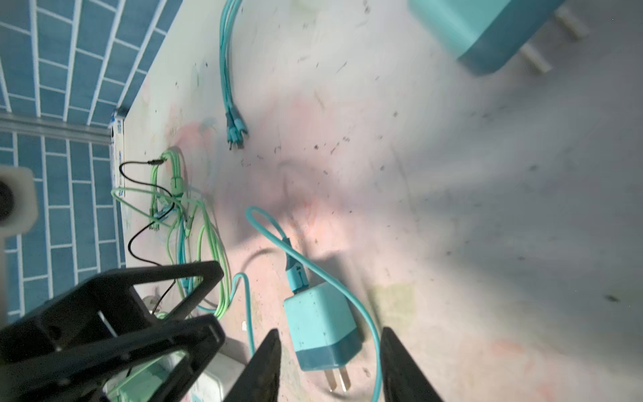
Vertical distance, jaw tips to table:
5.8 centimetres.
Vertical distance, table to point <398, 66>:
0.0 centimetres.
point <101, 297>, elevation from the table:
10.8 centimetres.
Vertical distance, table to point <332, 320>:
2.4 centimetres.
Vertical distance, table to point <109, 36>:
4.8 centimetres.
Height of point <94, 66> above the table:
5.7 centimetres.
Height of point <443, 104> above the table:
0.0 centimetres.
